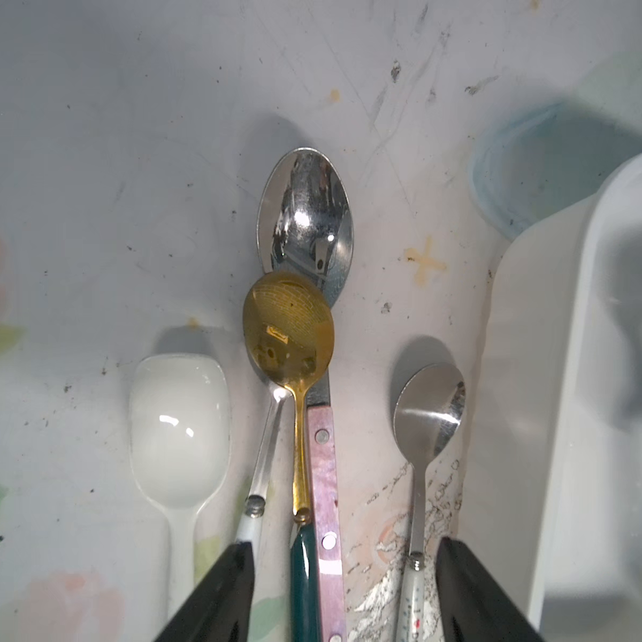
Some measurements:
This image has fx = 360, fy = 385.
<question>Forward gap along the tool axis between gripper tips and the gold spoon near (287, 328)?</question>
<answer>About 2.7 in.</answer>
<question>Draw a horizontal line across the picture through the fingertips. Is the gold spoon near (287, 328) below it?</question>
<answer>No.</answer>
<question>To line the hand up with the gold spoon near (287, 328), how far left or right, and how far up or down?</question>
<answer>Left by 1.0 in / up by 1.0 in.</answer>
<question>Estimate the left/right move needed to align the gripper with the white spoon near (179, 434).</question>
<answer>Left by 2.6 in.</answer>
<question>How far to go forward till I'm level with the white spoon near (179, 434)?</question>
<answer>About 1.9 in.</answer>
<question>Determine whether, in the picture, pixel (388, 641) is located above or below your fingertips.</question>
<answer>Below.</answer>
